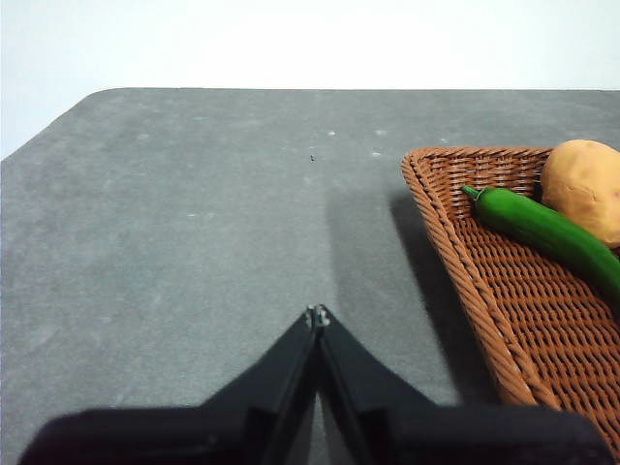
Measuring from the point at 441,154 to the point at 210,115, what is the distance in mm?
368

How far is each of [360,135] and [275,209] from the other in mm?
216

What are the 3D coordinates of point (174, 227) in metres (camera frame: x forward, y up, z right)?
(0.380, 0.005, -0.123)

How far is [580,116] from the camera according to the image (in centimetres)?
64.3

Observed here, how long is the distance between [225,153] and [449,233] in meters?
0.320

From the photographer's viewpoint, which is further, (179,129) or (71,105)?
(71,105)

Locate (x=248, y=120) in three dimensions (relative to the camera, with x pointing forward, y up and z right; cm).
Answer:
(60.4, 15.4, -9.4)

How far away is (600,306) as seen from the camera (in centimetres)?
28.6

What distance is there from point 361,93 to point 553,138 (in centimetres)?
29.5

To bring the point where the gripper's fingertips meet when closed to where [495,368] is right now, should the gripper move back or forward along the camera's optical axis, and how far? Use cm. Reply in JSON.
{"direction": "forward", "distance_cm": 5.9}

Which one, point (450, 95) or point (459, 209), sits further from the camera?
point (450, 95)

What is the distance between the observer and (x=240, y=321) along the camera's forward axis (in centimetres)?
28.9

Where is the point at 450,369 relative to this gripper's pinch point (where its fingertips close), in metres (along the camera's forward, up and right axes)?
(0.127, -0.054, 0.079)

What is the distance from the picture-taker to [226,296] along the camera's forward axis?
0.308m

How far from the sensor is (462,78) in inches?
29.45

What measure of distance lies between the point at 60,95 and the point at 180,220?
0.473 meters

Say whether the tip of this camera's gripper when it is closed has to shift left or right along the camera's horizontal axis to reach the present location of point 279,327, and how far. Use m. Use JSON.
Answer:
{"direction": "left", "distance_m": 0.024}

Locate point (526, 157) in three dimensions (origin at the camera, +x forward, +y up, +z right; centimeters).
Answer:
(37.9, 6.5, 17.9)

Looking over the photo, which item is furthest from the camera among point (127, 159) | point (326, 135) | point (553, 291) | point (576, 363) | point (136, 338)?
point (326, 135)

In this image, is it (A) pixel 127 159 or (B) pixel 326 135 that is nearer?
(A) pixel 127 159

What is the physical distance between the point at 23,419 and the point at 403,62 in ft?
2.271

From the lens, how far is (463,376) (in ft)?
0.841

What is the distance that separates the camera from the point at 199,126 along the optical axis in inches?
22.90

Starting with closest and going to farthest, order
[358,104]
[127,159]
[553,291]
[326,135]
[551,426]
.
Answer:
[551,426], [553,291], [127,159], [326,135], [358,104]

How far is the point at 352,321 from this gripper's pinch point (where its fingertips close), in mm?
163

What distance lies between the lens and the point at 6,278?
31.9 cm

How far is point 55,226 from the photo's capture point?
37.7 centimetres
